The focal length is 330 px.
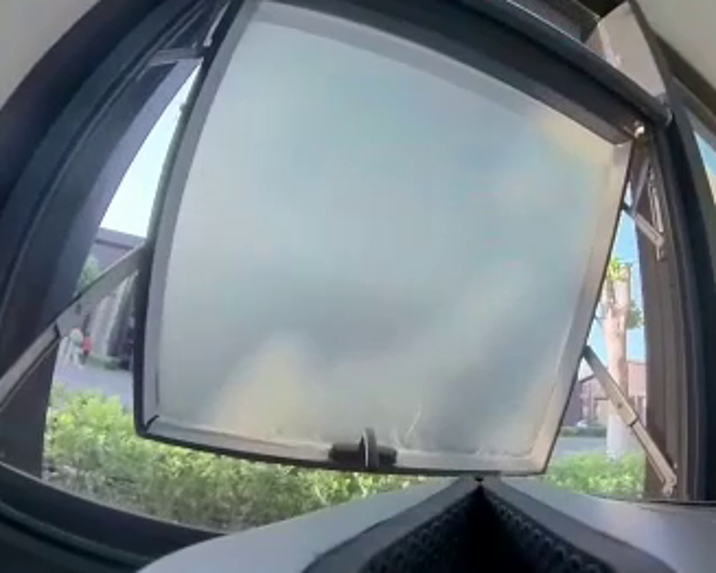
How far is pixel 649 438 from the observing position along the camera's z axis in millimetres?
343

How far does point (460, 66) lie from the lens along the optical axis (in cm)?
53.2

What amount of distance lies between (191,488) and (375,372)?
0.944m

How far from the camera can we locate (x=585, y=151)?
55.6cm

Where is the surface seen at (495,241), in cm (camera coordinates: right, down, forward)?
(24.6, -8.7, 56.8)

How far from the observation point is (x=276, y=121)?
53.6 centimetres

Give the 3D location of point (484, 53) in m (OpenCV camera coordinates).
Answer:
(0.187, -0.409, 0.483)

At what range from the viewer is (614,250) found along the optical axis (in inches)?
20.67

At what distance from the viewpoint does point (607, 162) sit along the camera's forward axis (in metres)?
0.558

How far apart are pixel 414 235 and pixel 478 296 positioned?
16.2 centimetres

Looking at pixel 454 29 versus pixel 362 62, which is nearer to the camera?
pixel 454 29

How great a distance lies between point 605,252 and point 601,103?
29.8 cm

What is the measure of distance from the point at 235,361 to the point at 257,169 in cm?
30.8

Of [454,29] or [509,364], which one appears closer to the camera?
[454,29]

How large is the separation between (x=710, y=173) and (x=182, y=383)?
4.513ft

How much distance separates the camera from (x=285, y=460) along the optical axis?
542 mm

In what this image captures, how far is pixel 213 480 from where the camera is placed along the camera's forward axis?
1.067 m

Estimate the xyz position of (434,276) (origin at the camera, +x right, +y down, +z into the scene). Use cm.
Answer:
(13.1, -1.8, 56.9)

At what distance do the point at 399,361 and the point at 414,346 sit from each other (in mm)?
38

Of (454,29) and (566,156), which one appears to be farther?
(566,156)

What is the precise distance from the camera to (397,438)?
57.8 cm
